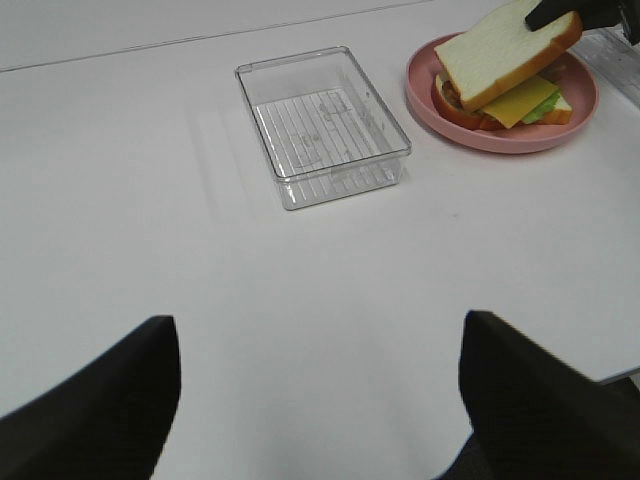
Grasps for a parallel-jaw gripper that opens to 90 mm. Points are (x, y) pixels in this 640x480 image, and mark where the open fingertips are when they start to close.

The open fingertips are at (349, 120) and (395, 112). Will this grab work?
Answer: Yes

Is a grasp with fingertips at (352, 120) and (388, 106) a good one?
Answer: Yes

